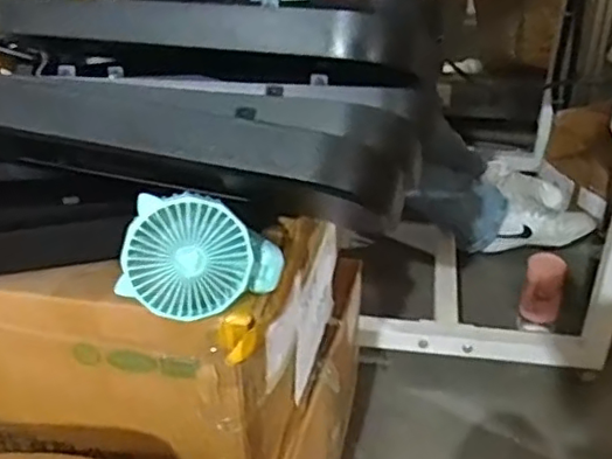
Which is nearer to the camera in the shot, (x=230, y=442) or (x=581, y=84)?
(x=230, y=442)

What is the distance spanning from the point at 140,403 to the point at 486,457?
634 millimetres

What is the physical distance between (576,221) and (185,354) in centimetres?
116.1

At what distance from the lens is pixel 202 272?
550 millimetres

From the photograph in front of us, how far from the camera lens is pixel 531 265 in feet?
4.115

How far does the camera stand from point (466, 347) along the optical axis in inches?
48.61

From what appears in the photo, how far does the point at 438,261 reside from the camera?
4.762ft

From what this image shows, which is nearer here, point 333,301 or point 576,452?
point 333,301

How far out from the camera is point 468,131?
7.311 feet

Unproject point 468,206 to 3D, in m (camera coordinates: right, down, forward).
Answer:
(0.372, -0.053, 1.550)

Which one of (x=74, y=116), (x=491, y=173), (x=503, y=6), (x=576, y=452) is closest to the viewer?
(x=74, y=116)

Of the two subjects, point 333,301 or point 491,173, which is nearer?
point 333,301

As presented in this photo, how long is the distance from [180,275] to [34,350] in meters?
0.181

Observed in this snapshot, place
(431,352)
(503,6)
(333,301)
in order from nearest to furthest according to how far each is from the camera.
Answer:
1. (333,301)
2. (431,352)
3. (503,6)

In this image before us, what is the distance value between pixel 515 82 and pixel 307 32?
162.0cm

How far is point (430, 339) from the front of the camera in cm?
125.3

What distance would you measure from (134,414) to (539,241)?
1.111 meters

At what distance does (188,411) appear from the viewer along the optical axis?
0.644 meters

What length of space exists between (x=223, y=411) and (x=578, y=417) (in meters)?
0.808

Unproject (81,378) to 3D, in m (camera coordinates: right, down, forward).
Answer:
(-0.210, 0.140, 0.644)

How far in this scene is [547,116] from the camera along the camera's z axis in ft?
5.768

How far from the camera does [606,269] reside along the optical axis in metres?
1.113

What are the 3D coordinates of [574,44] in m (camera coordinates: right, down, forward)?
(0.642, -0.442, 1.621)
